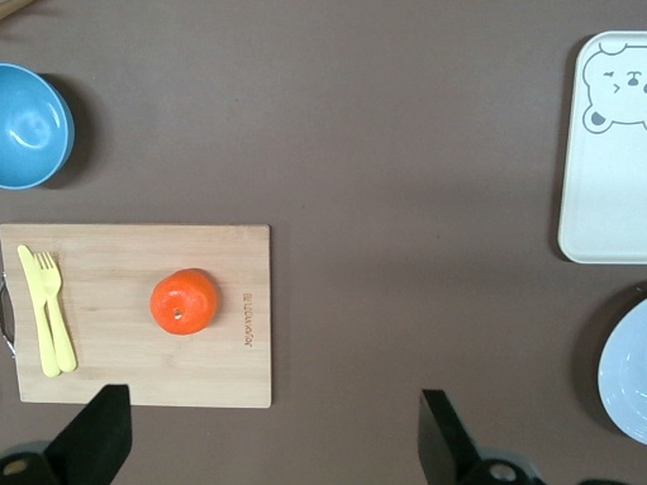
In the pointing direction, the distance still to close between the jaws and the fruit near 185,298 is 14.8 in.
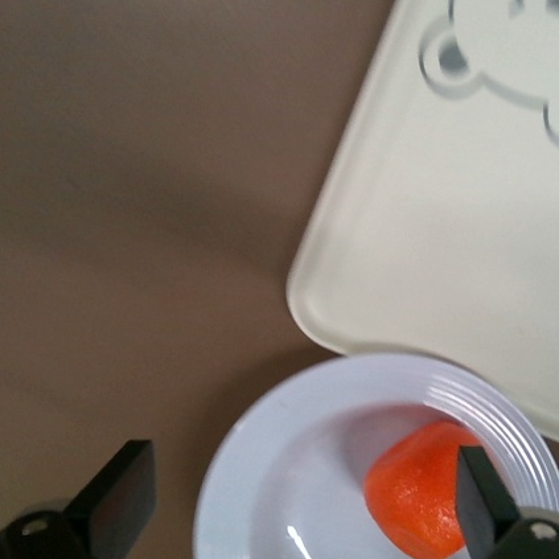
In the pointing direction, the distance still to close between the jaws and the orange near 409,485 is 4.6 in.
